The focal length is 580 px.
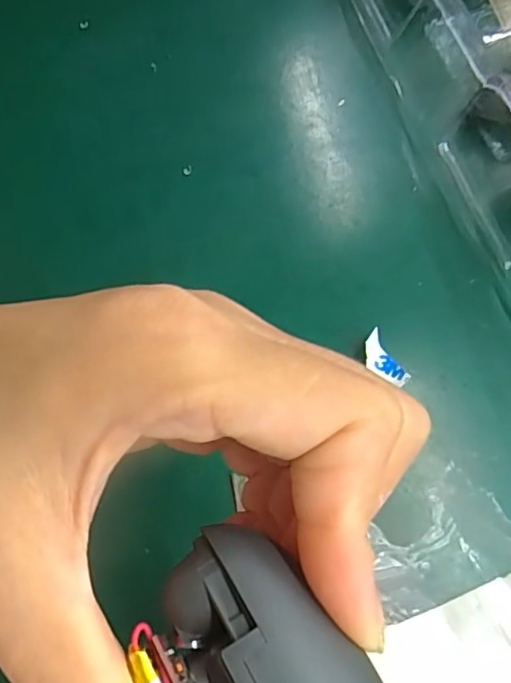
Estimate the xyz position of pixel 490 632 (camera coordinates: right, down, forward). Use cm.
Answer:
(6.2, 7.8, 15.4)

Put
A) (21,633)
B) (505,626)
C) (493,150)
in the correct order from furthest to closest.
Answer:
(493,150) → (505,626) → (21,633)

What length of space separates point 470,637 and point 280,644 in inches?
3.20

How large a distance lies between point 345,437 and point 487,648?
0.312ft

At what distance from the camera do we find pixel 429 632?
15.6 centimetres

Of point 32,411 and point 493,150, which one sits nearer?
point 32,411

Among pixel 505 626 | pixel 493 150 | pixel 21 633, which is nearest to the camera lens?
pixel 21 633

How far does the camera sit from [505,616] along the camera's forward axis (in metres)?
0.155

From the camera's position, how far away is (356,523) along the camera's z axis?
101 mm

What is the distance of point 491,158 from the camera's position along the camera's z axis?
0.836 feet

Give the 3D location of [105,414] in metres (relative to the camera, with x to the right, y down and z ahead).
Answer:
(-0.027, 0.013, 0.101)

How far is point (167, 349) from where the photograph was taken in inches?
3.90

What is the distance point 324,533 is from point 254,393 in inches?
1.09

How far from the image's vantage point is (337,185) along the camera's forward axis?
0.251 metres

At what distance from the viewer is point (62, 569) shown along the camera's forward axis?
3.92 inches

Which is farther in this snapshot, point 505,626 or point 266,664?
point 505,626

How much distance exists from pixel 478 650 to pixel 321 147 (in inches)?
7.83

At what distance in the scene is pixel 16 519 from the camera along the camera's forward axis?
101 mm

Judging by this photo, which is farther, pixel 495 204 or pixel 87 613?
pixel 495 204

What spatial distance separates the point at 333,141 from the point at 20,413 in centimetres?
20.0

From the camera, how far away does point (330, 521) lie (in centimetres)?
10.1

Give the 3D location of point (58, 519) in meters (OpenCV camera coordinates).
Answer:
(-0.036, 0.033, 0.103)

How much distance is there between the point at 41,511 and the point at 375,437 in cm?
6.2
